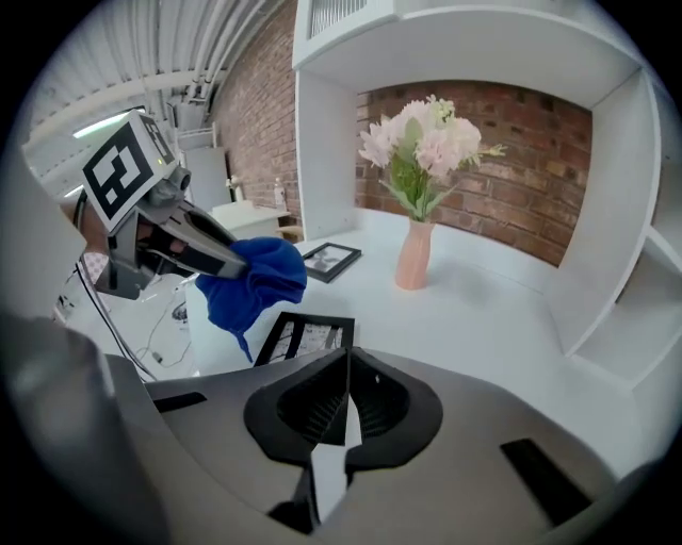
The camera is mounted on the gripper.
What's the depth to the point at 415,344, in millimetres? Leave out the unit.
201
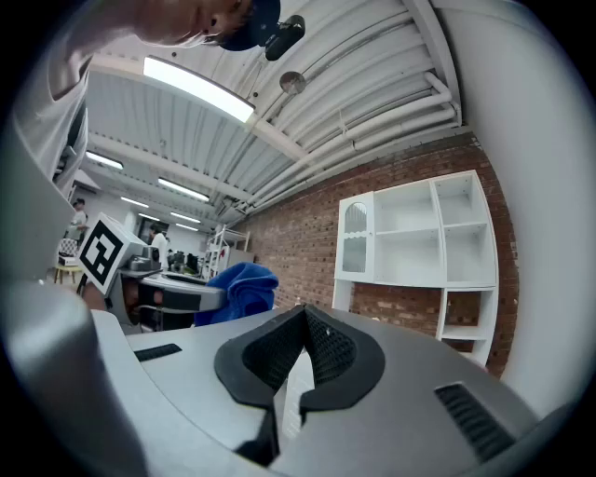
What's the depth to the point at 174,252, in millimetres? Leave out the unit.
4462
